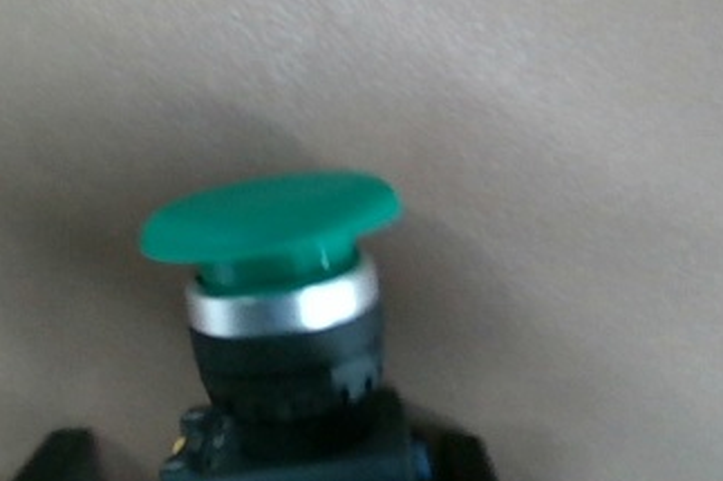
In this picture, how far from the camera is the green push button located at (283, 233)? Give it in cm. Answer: 12.1cm
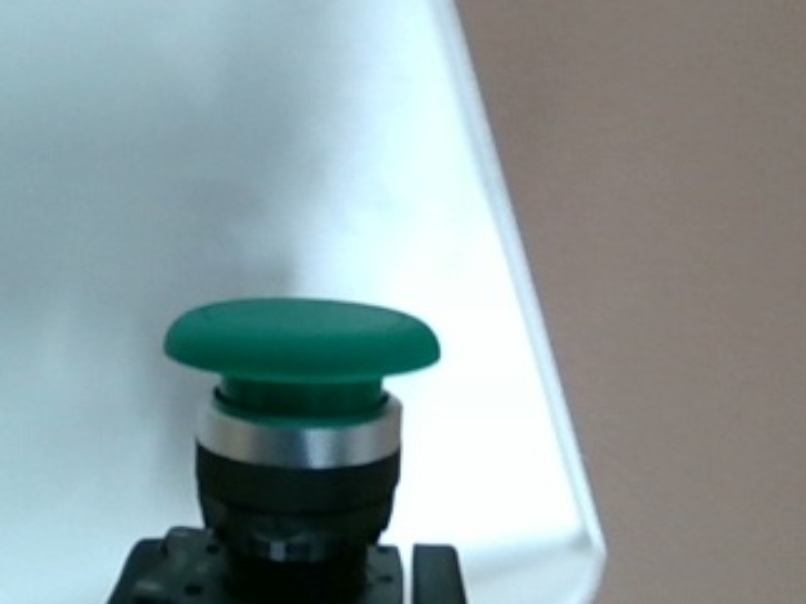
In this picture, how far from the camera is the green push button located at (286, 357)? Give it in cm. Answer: 12.8cm
